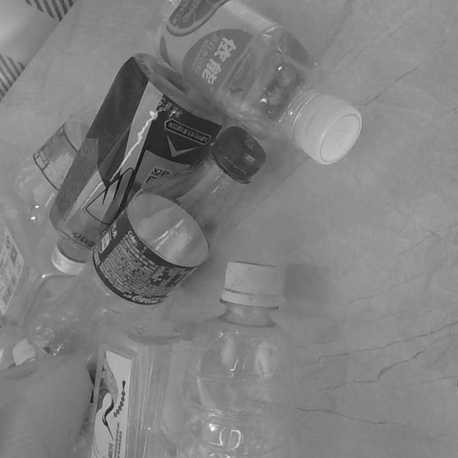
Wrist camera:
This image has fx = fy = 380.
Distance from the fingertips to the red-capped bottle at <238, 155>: 14 centimeters.
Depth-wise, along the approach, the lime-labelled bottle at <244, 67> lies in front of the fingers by 15 centimeters.
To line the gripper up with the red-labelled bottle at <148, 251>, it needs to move 7 centimeters left.
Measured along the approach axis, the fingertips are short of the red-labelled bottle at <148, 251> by 13 centimeters.
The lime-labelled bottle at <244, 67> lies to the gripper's left.
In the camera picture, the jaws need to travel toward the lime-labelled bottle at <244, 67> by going up.
